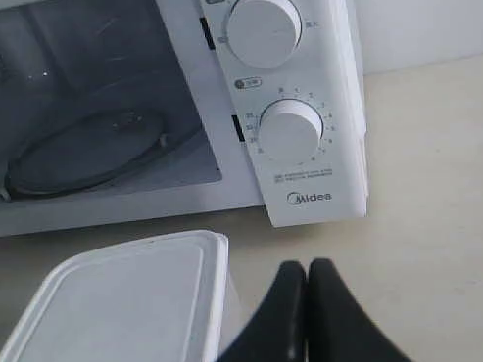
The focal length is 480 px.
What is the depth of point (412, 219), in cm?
39.9
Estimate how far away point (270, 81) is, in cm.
32.5
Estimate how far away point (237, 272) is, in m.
0.39
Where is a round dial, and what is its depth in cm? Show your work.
Pixel: (264, 26)
Edge pixels: (231, 13), (296, 45)
Size in the image = √((296 - 231)² + (45 - 13)²) = 72 px
Real size ≈ 4.3 cm
Depth = focal length · real size / size in the image = 480 · 4.3 / 72 = 28.7 cm
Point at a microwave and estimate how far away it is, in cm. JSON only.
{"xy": [172, 82], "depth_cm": 54.3}
